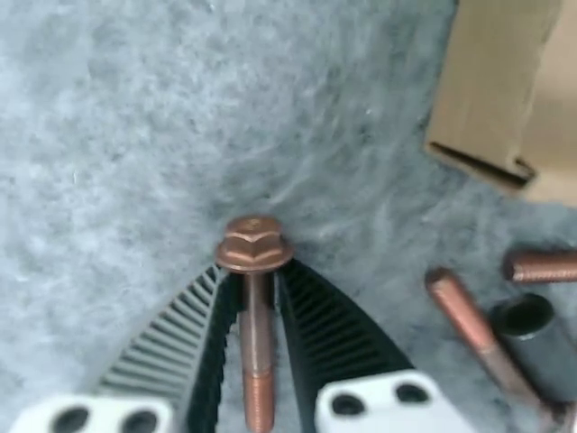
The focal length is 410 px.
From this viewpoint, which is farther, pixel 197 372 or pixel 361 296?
pixel 361 296

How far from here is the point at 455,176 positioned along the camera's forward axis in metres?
0.114

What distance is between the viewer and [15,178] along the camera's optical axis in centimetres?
10.8

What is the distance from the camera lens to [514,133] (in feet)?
0.248

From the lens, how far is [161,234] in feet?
0.372

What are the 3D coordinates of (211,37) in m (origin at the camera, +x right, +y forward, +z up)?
(-0.018, 0.099, 0.044)

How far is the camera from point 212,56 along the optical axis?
0.100 metres

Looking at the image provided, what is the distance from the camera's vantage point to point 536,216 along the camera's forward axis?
0.397 ft

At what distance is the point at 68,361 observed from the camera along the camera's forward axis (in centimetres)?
12.6

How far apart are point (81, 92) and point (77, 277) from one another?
0.168 feet

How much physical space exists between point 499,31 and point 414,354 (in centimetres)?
9.3

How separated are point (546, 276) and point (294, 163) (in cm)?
8.2

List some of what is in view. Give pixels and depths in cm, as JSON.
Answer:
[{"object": "bolt", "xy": [252, 249], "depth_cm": 10.3}]

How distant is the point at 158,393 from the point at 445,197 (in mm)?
88

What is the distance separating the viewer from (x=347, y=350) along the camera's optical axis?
8.7cm

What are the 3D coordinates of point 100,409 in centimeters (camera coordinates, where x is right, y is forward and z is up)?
(-3.2, 7.0, -3.2)

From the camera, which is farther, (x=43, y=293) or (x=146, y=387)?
(x=43, y=293)
